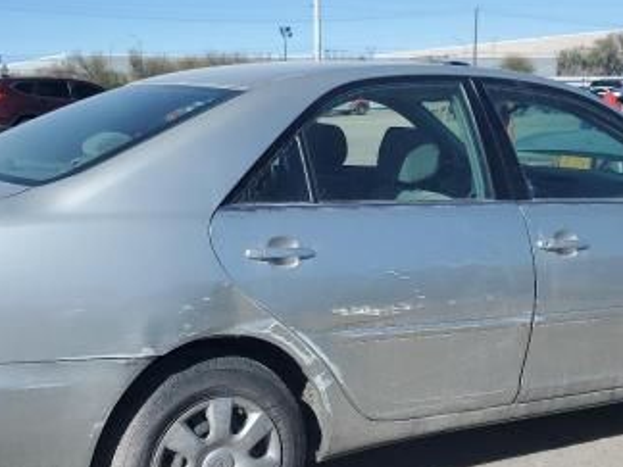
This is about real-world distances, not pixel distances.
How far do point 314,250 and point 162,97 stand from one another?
3.13 feet

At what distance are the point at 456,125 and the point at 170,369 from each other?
1503 mm

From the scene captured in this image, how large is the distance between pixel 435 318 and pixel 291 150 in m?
0.77

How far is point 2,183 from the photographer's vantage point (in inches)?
139

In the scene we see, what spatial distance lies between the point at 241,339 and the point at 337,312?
0.34 metres

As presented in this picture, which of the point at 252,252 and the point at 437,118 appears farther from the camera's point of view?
the point at 437,118

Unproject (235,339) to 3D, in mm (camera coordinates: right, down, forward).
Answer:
(-248, 345, 3495)

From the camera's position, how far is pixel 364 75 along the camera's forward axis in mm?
3997

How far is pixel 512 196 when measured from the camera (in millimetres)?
4045

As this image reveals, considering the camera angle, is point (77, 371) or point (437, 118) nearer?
point (77, 371)

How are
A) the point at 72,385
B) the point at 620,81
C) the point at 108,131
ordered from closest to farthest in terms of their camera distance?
1. the point at 72,385
2. the point at 108,131
3. the point at 620,81

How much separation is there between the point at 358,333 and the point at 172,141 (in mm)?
894

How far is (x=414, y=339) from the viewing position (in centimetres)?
374

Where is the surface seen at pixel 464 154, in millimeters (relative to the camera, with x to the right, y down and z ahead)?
(575, -296, 4080)

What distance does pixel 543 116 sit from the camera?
4.36m

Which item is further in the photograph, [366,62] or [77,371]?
[366,62]

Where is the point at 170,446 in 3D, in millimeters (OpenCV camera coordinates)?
(-453, 683, 3405)

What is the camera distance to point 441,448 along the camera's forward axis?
15.1ft

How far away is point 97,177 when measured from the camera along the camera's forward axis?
339 centimetres

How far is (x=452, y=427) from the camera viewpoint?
396 centimetres

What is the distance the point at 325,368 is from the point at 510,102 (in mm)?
1357

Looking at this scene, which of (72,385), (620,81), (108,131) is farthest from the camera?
(620,81)

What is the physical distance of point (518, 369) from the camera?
13.1 feet
